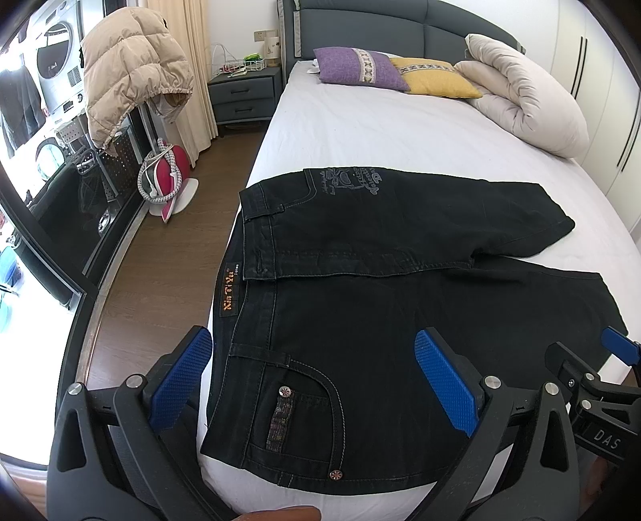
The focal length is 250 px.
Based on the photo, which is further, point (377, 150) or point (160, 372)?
point (377, 150)

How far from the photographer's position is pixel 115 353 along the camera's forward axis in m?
0.759

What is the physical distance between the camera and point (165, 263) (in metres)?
1.029

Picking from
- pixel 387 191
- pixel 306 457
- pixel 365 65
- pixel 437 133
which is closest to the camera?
pixel 306 457

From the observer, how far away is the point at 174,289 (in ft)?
3.125

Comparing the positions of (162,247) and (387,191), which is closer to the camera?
(387,191)

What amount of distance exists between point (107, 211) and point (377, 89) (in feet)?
5.284

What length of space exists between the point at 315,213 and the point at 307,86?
2.841ft

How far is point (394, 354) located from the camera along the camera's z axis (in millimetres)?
219

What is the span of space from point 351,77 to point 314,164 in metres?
0.848

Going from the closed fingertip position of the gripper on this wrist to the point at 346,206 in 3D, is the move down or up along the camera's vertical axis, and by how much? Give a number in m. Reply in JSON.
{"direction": "up", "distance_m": 0.112}

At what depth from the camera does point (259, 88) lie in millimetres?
1440

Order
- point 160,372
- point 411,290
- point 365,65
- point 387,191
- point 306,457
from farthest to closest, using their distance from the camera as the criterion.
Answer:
point 365,65, point 387,191, point 411,290, point 306,457, point 160,372

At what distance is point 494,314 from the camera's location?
0.795 feet

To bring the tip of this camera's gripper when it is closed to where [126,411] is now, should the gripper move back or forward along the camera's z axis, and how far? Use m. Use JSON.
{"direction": "back", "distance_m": 0.080}

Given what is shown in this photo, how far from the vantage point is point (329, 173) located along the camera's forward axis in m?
0.387

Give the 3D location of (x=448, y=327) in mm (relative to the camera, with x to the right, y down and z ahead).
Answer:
(150, 72, 235)

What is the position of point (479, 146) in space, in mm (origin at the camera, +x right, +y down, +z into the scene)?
(531, -362, 589)

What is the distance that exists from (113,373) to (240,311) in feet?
3.168

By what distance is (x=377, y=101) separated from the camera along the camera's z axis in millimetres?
768

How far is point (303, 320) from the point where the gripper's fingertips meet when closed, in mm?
109

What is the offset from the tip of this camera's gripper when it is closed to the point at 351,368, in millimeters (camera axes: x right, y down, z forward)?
(37, 63, 79)

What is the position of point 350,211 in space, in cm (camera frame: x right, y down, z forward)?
(5.4, -6.9, 33.5)

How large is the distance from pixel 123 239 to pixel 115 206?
228mm

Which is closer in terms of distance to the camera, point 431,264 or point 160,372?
point 160,372

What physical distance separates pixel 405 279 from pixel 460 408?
21.3 cm

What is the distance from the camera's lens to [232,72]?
143.3cm
